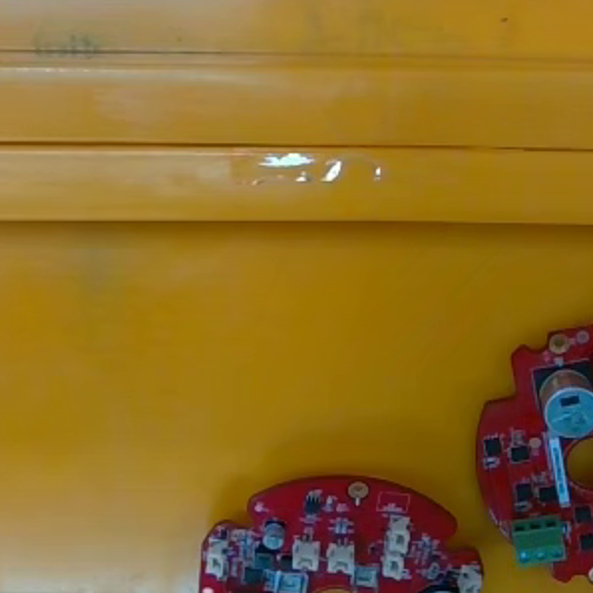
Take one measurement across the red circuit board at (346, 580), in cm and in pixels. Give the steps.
Actual span ≈ 9.0 cm
Opposite edges: (201, 580), (480, 580)
Apparent span = 480 − 201 = 279 px
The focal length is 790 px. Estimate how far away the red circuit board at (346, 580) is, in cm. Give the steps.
Distance = focal length × actual span / apparent span = 790 × 9.0 / 279 = 25.5 cm
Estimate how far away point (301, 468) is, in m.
0.254
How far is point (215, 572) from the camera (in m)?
0.245
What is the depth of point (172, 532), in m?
0.261
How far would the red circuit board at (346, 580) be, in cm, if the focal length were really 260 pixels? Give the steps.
Distance = focal length × actual span / apparent span = 260 × 9.0 / 279 = 8.4 cm
